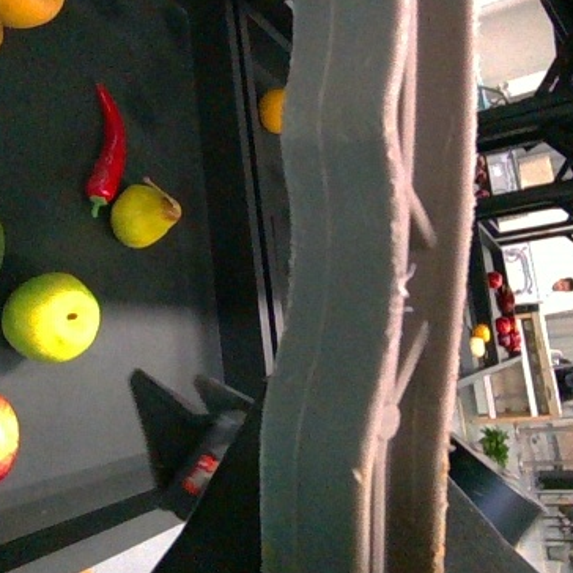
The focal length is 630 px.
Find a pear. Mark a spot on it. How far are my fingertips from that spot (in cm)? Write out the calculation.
Where the fingertips would meet: at (311, 398), depth ~ 10.2 cm
Pear: at (142, 216), depth ~ 69.9 cm
Forward = object depth - fingertip depth = 69.9 - 10.2 = 59.7 cm
Right of the fingertips ~ -13.6 cm
Down from the fingertips ~ -7.7 cm
Straight-line distance = sqrt(forward**2 + right**2 + down**2) = sqrt(59.7**2 + (-13.6)**2 + (-7.7)**2) = 61.7 cm
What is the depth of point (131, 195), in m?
0.706
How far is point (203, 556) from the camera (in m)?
0.065
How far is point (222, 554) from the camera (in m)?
0.065
